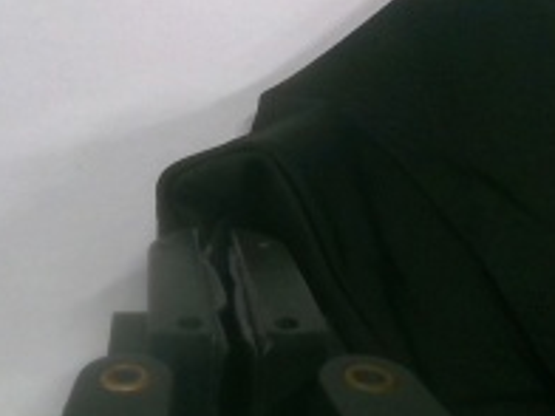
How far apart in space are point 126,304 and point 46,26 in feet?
0.25

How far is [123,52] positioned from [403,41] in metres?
0.09

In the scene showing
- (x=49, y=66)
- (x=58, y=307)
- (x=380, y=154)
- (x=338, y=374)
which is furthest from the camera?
(x=380, y=154)

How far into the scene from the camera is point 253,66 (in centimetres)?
17.7

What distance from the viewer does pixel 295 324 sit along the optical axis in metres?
0.08

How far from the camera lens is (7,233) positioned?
0.13 meters

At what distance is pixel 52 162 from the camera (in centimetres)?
13.8

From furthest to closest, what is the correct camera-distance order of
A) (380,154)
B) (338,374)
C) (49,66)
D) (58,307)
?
(380,154) → (49,66) → (58,307) → (338,374)

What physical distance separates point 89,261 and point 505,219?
0.12 meters

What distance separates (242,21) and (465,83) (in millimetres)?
74

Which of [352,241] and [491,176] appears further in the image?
[491,176]

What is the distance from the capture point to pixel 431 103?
200 mm

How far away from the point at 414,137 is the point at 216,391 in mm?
129

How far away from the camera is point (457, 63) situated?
210 millimetres

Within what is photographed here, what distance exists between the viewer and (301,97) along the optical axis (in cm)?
17.7

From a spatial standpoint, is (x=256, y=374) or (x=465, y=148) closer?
(x=256, y=374)

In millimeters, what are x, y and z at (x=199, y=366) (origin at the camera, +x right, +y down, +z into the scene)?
(-10, 20, 78)

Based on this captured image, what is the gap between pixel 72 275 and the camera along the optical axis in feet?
0.43

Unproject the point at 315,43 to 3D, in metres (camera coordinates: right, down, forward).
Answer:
(0.010, -0.048, 0.191)

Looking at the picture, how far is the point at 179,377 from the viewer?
0.08 meters

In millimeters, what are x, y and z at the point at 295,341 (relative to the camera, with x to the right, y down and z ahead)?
(2, 17, 79)

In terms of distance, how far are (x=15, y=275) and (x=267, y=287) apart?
6.5 centimetres
